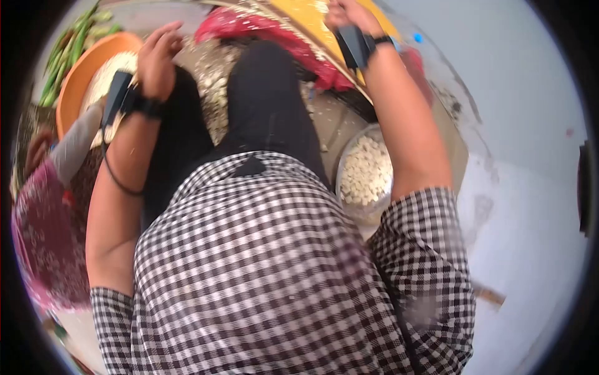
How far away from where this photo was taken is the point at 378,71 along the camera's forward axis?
0.210m

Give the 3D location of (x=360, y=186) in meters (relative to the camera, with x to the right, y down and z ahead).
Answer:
(0.333, -0.013, 1.008)

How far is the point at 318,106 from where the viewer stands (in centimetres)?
83.5

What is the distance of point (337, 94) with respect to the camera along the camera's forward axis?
2.853ft

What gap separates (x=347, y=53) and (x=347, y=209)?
93.6 centimetres

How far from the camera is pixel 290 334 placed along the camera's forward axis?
0.110 metres

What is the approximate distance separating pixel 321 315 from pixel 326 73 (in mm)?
652

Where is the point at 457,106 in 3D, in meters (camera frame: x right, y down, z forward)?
(1.391, -0.728, 1.128)

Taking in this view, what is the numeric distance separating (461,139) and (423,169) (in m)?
2.298

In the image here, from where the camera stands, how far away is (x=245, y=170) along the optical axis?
10.79 inches

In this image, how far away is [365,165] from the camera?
3.118ft

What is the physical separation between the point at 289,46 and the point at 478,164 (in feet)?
8.337

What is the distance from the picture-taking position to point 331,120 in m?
0.879

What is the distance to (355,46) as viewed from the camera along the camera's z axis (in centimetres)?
19.1

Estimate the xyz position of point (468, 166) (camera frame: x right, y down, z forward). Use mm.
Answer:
(2179, -282, 1719)

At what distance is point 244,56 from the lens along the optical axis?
33.4 cm

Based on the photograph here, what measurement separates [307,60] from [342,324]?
66.0 cm
